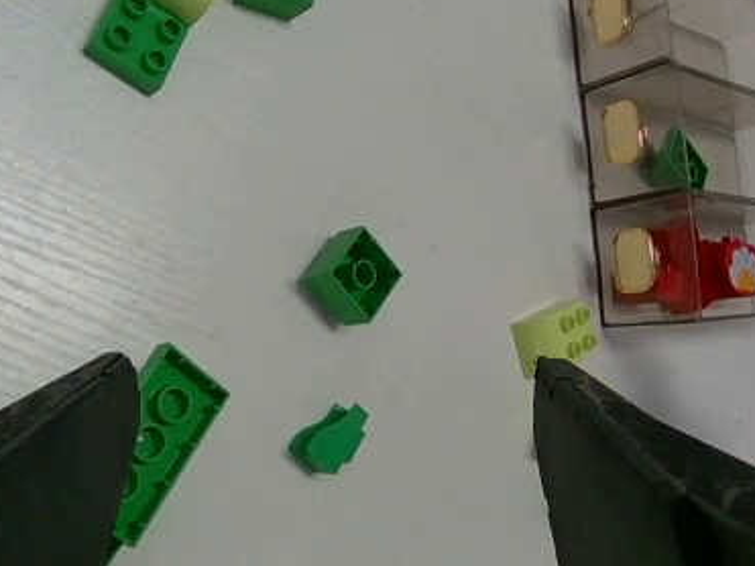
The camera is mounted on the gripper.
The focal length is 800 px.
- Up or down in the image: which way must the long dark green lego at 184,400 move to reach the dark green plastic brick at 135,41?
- up
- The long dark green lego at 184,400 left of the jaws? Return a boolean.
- true
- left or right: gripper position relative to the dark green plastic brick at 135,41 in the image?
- right
